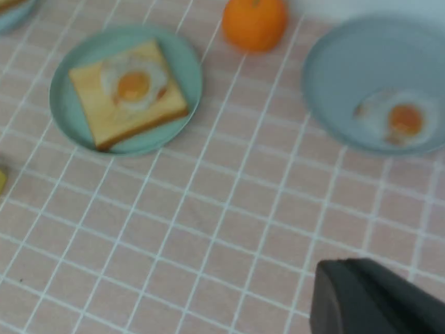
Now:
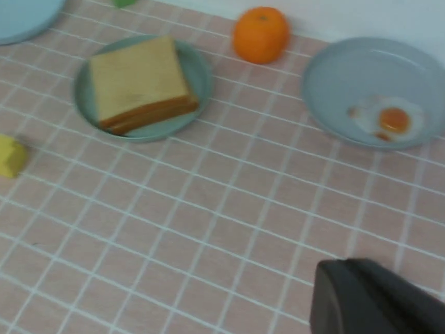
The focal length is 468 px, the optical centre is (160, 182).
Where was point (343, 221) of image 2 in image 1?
[350, 242]
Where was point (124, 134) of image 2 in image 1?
[110, 149]
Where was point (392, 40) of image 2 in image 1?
[405, 21]
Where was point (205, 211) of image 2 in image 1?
[201, 236]
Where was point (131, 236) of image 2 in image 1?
[122, 267]
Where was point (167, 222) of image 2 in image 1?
[160, 250]
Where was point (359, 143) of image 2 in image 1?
[368, 151]
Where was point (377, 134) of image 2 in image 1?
[386, 138]
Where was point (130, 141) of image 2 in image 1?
[116, 157]
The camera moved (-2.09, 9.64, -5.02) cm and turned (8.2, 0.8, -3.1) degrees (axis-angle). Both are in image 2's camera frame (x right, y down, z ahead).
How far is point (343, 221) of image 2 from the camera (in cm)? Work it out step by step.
In image 1: (350, 242)
Lens distortion: small
Corrected for the turn = (350, 242) rotated by (-8.2, -0.8, 3.1) degrees = (343, 322)
Disparity in y = 322 - 221 = 101 px
Pixels from centre = 322 - 182 = 140 px
Depth = (focal length · move down - pixels from centre · move ahead) / disparity = (468 · 9.64 - 140 · (-5.02)) / 101 = (4511.52 - (-702.8)) / 101 = 5214.32 / 101 = 51.6 cm
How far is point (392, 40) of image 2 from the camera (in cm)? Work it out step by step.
In image 1: (405, 21)
Lens distortion: small
Corrected for the turn = (405, 21) rotated by (-8.2, -0.8, 3.1) degrees = (394, 106)
Disparity in y = 106 - 40 = 66 px
Pixels from centre = 106 - 182 = -76 px
Depth = (focal length · move down - pixels from centre · move ahead) / disparity = (468 · 9.64 - (-76) · (-5.02)) / 66 = (4511.52 - 381.52) / 66 = 4130 / 66 = 62.6 cm
